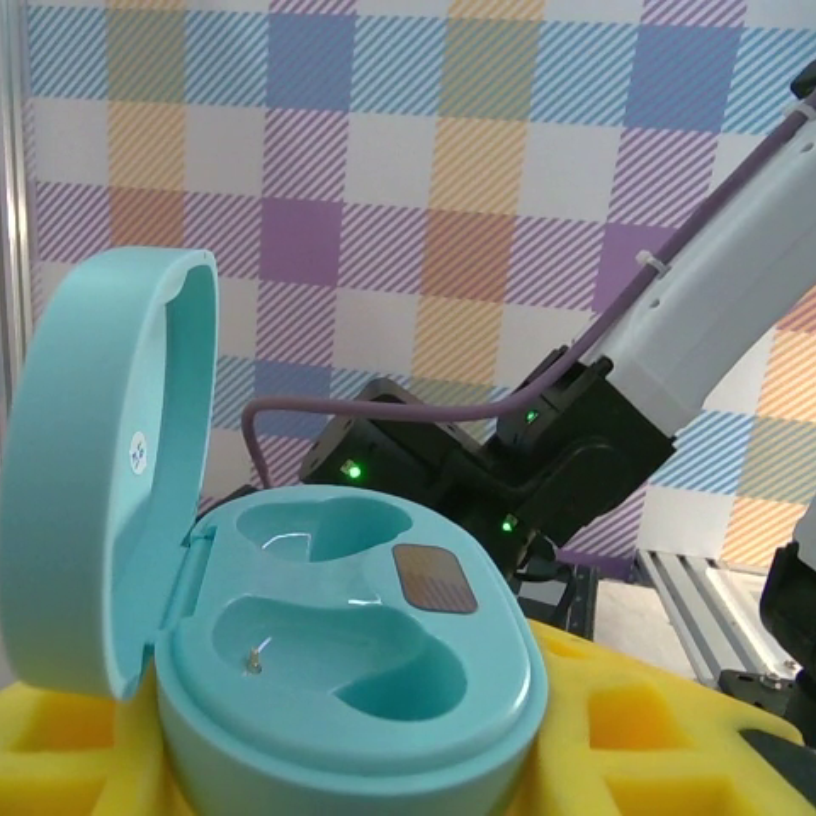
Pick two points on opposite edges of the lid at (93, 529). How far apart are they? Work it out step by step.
True size ≈ 4.1 cm
Endpoints: (70, 689), (135, 246)
Apparent size = sqrt((135 - 70)^2 + (689 - 246)^2) = 448 px
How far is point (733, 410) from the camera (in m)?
0.673
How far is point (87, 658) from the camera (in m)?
0.054
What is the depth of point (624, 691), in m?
0.067
